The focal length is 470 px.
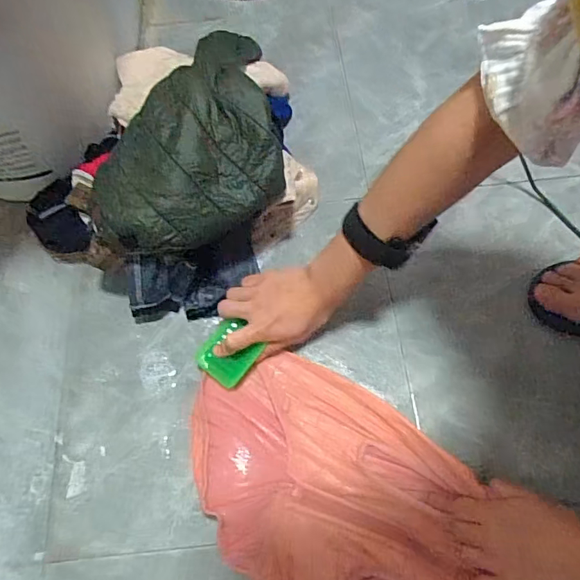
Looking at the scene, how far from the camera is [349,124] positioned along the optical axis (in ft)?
2.312

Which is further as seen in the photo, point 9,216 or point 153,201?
point 9,216

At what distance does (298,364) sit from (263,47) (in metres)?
0.518

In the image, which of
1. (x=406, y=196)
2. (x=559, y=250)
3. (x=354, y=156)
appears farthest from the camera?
(x=354, y=156)

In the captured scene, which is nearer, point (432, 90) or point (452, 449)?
point (452, 449)

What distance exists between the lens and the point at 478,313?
22.17 inches

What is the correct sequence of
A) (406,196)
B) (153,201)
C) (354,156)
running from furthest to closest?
(354,156), (153,201), (406,196)

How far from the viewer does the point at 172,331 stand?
0.569m

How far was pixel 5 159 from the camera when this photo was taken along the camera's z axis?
59.8 cm

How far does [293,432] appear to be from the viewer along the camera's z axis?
504mm

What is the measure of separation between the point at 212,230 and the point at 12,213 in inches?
12.65

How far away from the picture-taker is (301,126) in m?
0.703

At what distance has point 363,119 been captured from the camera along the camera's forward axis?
2.322 feet

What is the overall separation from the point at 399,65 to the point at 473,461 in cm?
59.6

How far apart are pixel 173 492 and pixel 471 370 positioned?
35.2cm

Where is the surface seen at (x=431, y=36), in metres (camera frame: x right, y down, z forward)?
(0.231, -0.412, 0.767)

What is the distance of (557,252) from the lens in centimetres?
58.7

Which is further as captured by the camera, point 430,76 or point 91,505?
point 430,76

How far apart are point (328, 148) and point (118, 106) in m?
0.287

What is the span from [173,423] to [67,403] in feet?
0.399

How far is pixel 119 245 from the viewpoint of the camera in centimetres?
50.7

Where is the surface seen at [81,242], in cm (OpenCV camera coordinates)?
(-26.6, -6.1, 60.6)

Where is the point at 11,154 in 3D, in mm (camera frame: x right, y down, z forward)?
(-348, -169, 593)
